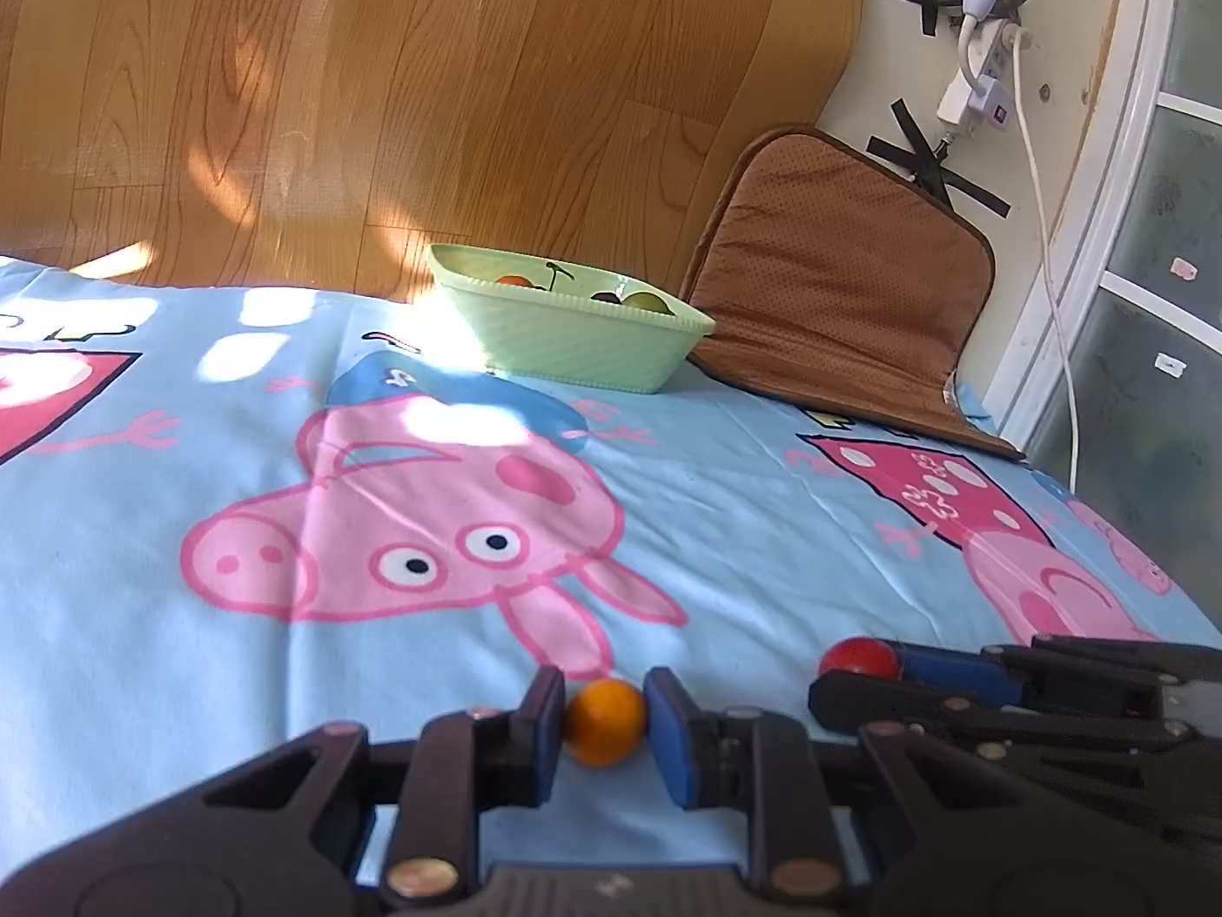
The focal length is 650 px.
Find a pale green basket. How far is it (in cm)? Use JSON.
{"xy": [572, 327], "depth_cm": 34.9}
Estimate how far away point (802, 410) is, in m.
0.477
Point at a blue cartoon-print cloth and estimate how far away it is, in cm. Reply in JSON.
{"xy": [424, 632], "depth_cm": 17.5}
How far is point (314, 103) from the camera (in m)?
0.372
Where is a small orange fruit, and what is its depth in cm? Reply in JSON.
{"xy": [604, 721], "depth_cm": 14.4}
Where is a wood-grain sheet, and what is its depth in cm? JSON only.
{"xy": [389, 92], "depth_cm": 38.2}
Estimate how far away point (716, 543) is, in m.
0.261
